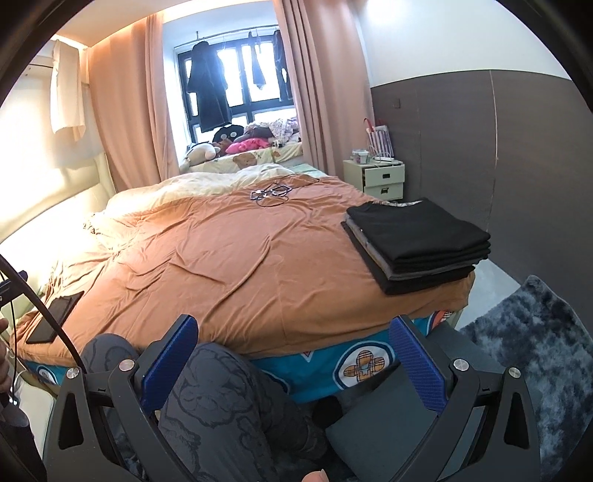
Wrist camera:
From the camera's point of view, is the spot at (321, 183) or the orange cover near (237, 260) farther away?
Answer: spot at (321, 183)
What's the depth to the cream duvet near (193, 185) in millimeters?
Answer: 1206
Camera-to-spot at (458, 134) range in millimeters?
Answer: 1145
Estimate the distance from the camera to the spot at (144, 338). (Unit: millimeters)
Answer: 385
From where this photo was taken, how far away is the spot at (355, 291) in millimeters?
Answer: 456
Estimate how far from the lens the spot at (154, 324) is. (Unit: millimeters)
Answer: 416
What distance separates the spot at (187, 302) from the camera in millimeters?
Answer: 474
